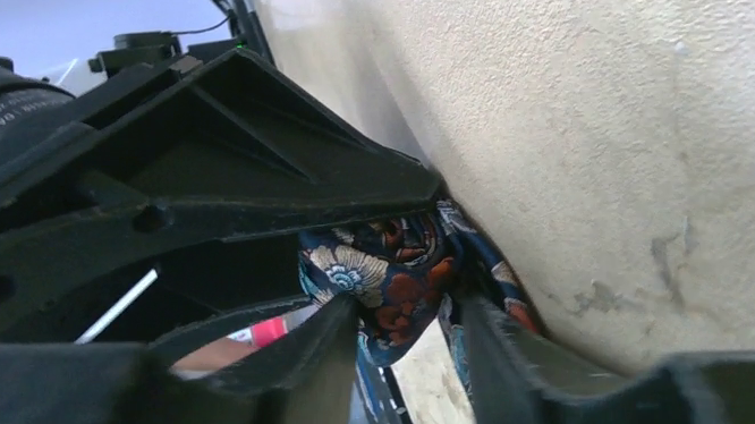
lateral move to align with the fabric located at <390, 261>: 6 mm to the left
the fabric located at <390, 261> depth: 141 mm
